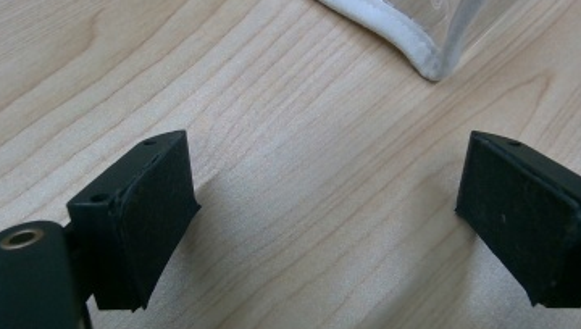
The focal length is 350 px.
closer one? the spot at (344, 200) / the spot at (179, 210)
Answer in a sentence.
Of the spot at (344, 200) and the spot at (179, 210), the one in front from the camera's view is the spot at (179, 210).

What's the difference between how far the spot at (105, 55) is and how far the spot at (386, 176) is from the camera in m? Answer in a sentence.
The spot at (105, 55) is more remote from the camera than the spot at (386, 176) by 0.021 m.

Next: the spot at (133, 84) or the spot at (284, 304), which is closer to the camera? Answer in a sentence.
Checking the spot at (133, 84) against the spot at (284, 304), the one with less depth is the spot at (284, 304).

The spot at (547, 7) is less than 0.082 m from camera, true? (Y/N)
N

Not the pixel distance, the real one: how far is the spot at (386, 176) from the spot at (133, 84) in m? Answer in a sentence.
The actual distance between the spot at (386, 176) and the spot at (133, 84) is close to 0.092 m.

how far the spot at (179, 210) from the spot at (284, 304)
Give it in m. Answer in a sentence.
distance from the spot at (179, 210) to the spot at (284, 304) is roughly 0.038 m

